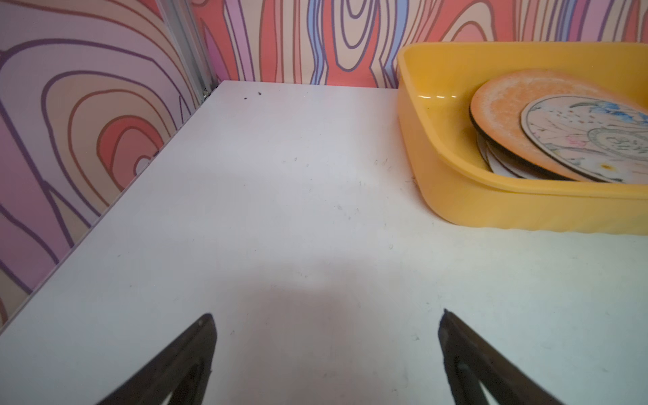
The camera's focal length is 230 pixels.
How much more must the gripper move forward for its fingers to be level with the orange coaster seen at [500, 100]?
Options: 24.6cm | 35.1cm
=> 24.6cm
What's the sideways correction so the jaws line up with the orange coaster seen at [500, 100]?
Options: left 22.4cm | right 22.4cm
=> right 22.4cm
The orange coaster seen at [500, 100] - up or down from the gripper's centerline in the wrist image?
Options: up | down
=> up
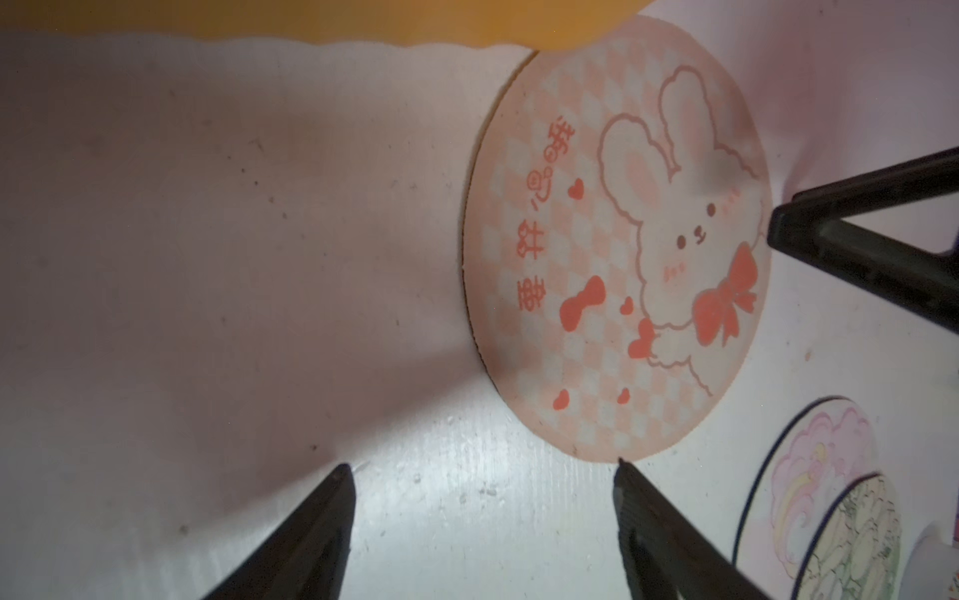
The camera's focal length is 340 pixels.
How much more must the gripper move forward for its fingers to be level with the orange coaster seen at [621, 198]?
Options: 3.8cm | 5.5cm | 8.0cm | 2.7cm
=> 8.0cm
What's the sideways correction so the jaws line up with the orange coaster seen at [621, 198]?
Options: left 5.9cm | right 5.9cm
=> right 5.9cm
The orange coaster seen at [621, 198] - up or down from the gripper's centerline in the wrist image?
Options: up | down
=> up
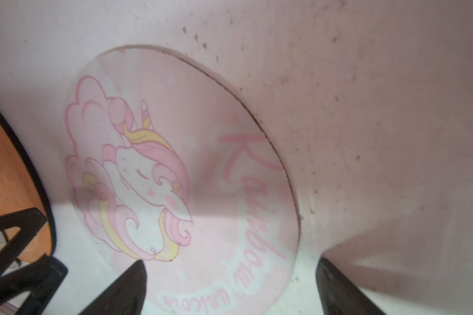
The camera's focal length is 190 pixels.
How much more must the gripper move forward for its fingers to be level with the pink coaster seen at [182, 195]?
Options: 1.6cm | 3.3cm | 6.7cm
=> 3.3cm
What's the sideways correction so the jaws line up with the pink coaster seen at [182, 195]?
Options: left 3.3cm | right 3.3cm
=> left 3.3cm
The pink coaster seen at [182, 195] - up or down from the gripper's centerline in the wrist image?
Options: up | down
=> up
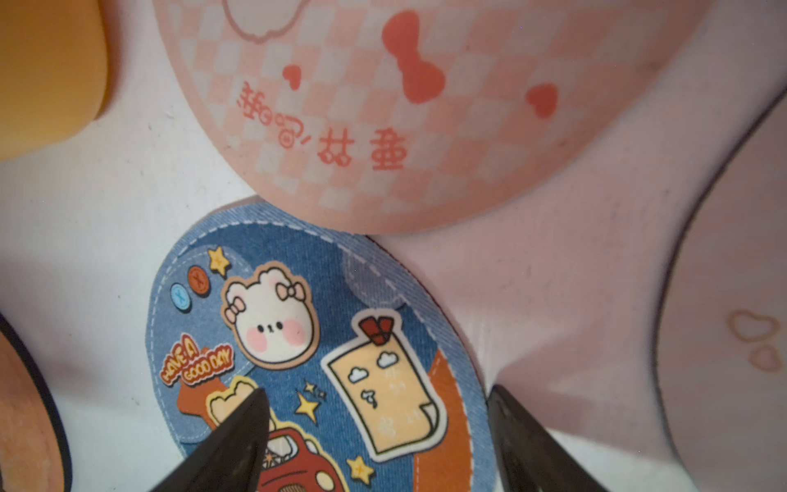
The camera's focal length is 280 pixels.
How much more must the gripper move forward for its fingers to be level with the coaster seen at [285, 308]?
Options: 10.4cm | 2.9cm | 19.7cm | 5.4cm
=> 2.9cm
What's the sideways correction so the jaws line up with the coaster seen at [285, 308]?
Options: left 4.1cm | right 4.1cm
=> left 4.1cm
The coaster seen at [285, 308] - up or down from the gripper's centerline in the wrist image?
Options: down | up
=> up
